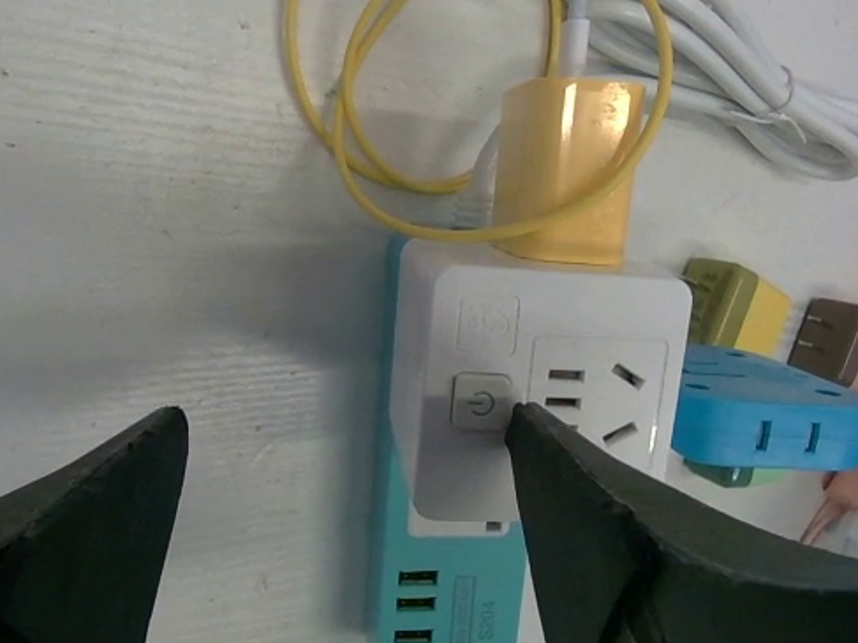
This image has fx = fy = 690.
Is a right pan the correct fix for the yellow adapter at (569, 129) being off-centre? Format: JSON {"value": "yes"}
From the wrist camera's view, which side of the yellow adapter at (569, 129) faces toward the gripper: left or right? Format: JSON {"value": "left"}
